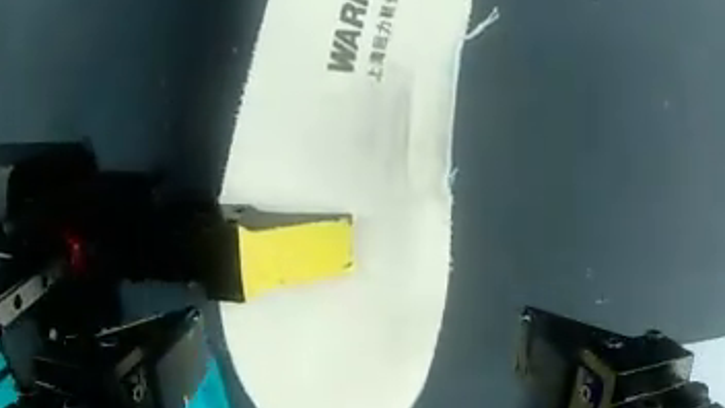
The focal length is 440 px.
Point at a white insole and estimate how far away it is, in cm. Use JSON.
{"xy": [349, 102], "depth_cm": 14.1}
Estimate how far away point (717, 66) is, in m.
0.280
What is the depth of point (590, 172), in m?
0.304
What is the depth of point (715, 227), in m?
0.306
